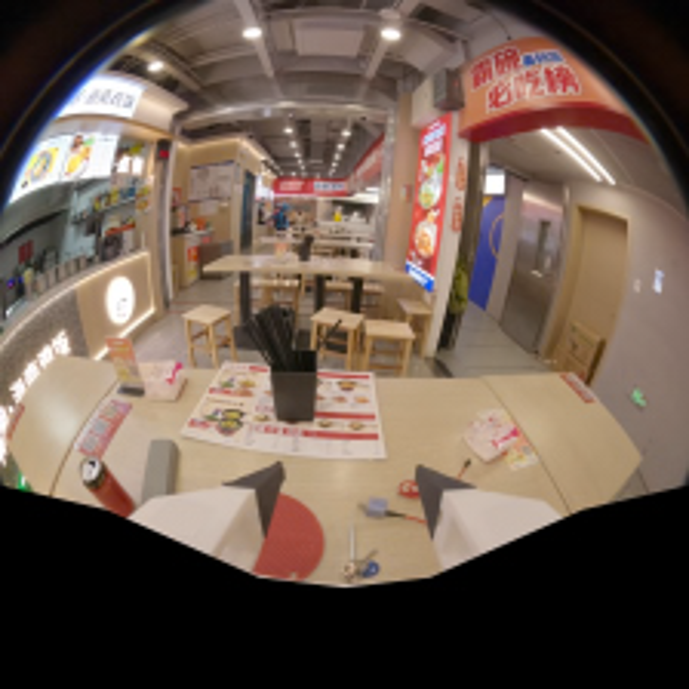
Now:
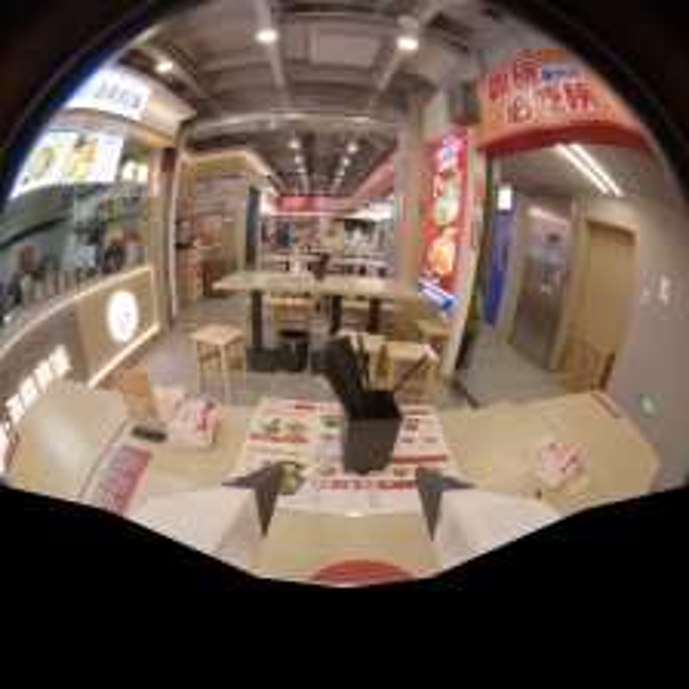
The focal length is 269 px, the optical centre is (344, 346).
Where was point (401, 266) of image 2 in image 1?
[388, 247]
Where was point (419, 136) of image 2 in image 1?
[407, 122]
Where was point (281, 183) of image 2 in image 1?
[278, 167]
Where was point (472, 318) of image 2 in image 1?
[455, 299]
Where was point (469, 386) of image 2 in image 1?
[451, 365]
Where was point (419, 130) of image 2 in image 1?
[407, 116]
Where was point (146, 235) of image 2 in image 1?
[142, 223]
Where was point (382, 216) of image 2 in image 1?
[375, 199]
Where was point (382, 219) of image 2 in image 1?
[376, 202]
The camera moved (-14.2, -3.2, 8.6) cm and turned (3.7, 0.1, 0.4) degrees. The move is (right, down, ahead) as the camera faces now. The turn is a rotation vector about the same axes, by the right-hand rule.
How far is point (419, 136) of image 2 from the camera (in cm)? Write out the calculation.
In image 1: (407, 122)
Lens distortion: too large to triangulate
Depth by eye ≈ 210.4 cm
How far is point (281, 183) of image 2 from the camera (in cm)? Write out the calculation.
In image 1: (278, 167)
Lens distortion: too large to triangulate
Depth by eye ≈ 599.8 cm
